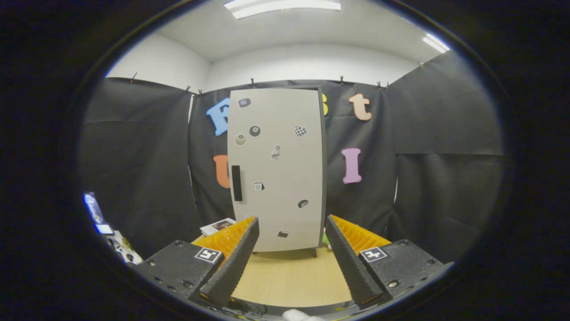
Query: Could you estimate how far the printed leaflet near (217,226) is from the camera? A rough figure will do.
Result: 776 mm
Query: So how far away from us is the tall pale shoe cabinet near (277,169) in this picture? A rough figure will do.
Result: 531 mm
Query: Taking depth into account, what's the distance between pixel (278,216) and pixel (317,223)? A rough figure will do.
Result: 180 mm
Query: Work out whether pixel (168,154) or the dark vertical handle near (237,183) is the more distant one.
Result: Pixel (168,154)
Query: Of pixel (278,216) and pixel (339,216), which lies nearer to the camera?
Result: Pixel (278,216)
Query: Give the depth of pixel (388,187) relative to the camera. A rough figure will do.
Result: 1022 mm
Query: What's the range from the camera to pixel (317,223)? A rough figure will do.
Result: 576 mm
